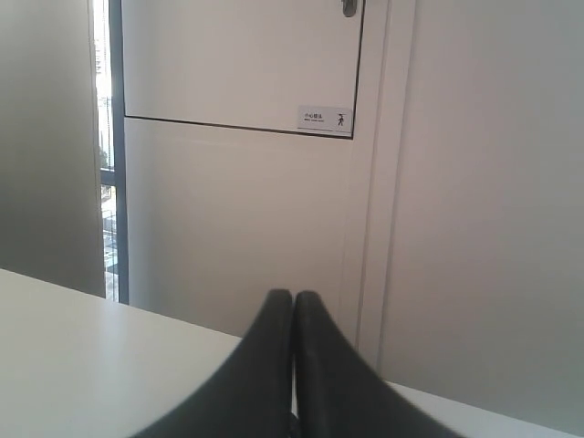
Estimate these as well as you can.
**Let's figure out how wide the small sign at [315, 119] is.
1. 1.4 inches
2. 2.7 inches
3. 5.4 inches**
2.

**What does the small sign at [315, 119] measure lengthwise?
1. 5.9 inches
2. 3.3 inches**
1.

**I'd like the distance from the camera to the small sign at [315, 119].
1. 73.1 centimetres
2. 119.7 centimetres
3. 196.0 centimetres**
2.

